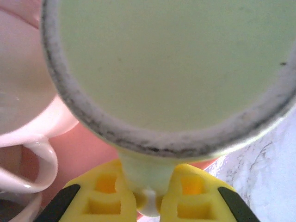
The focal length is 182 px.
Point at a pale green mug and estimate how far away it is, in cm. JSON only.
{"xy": [175, 60], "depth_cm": 4.6}
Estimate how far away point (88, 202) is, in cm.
5.5
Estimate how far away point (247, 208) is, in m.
0.053
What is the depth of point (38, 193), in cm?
13.2
